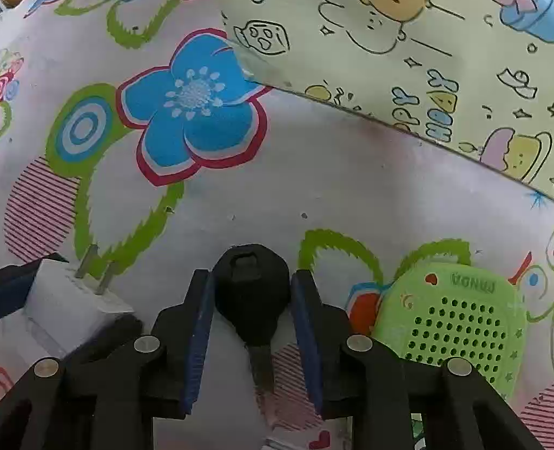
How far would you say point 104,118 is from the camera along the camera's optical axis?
156 millimetres

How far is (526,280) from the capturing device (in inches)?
4.87

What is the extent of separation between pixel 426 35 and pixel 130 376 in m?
0.12

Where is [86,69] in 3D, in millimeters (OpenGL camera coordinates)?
(-118, 96, -167)

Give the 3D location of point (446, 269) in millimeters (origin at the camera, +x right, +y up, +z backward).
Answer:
(68, -19, -120)

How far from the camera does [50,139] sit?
15.5cm

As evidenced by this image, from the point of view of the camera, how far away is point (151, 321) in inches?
5.08

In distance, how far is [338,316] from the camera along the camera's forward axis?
9.6cm

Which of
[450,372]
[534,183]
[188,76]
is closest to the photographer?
[450,372]

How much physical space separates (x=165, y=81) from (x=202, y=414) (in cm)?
16.3

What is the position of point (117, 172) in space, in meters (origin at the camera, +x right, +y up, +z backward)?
(-0.077, 0.025, -0.147)

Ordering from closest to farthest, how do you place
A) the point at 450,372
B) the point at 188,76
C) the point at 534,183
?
the point at 450,372
the point at 534,183
the point at 188,76

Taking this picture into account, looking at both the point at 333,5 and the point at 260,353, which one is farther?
the point at 260,353

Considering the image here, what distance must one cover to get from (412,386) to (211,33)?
19.2 centimetres

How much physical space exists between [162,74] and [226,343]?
141 millimetres

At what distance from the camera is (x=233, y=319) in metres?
0.12

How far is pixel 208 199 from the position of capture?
0.464 feet

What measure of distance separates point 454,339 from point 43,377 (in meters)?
0.14

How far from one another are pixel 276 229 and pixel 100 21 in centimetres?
19.5

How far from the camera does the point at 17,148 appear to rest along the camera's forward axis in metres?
0.16

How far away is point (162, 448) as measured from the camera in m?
0.12

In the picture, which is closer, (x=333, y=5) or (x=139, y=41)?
(x=333, y=5)

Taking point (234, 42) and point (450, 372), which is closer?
point (450, 372)
